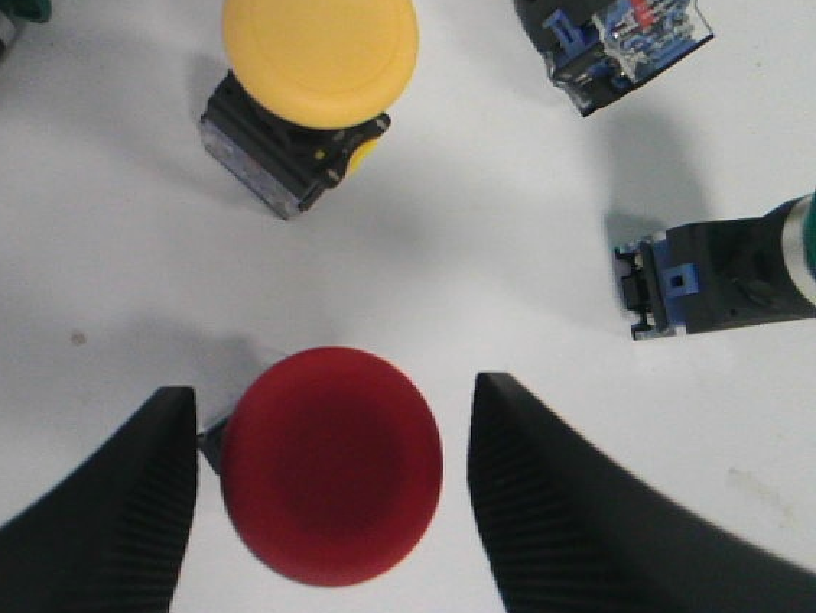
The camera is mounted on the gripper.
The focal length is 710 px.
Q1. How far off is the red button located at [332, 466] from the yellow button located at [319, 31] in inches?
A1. approx 3.2in

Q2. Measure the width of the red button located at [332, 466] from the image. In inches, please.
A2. Best guess: 1.5in.

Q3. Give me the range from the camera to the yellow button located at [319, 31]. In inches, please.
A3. 5.4in.

